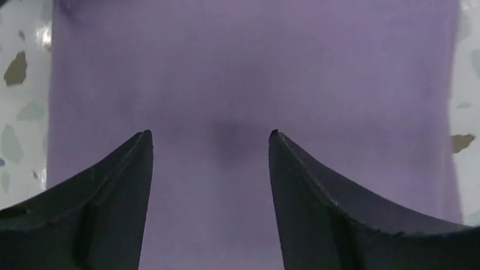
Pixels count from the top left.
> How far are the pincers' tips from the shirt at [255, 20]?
About 8.0 cm
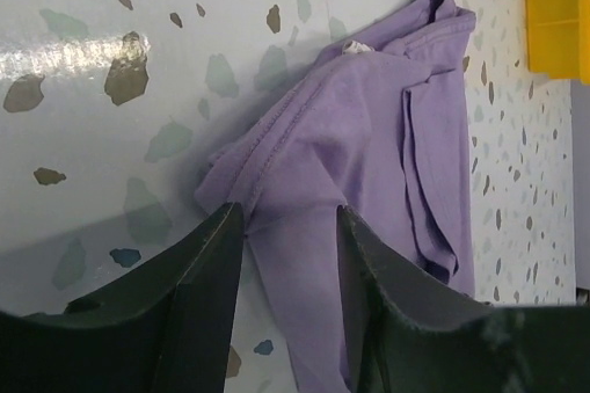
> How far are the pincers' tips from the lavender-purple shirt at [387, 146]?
About 11.5 cm
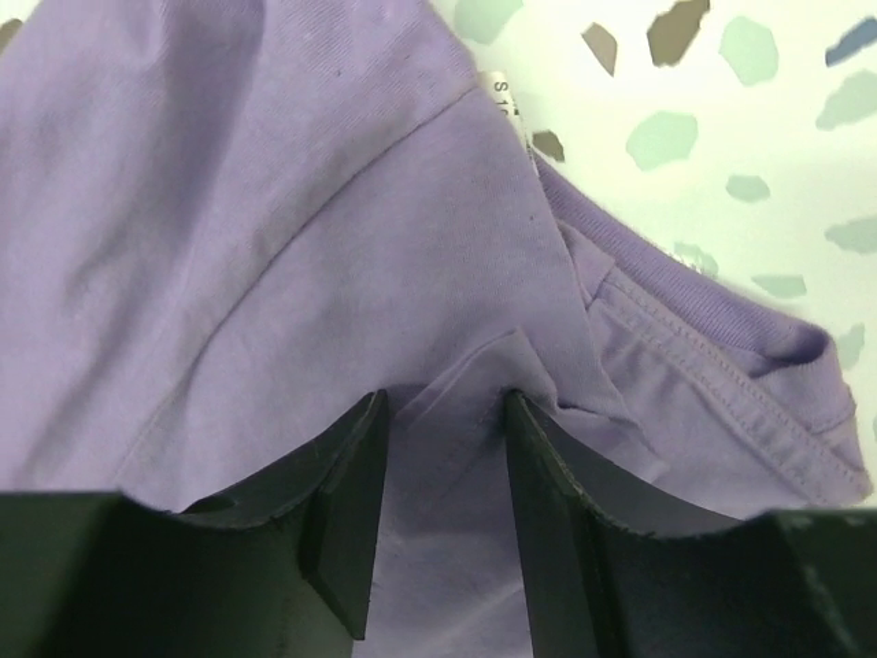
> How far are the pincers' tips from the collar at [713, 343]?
About 7.6 cm
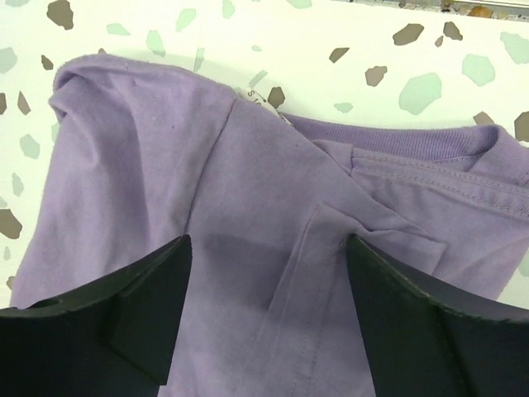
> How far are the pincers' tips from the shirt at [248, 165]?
About 3.6 cm
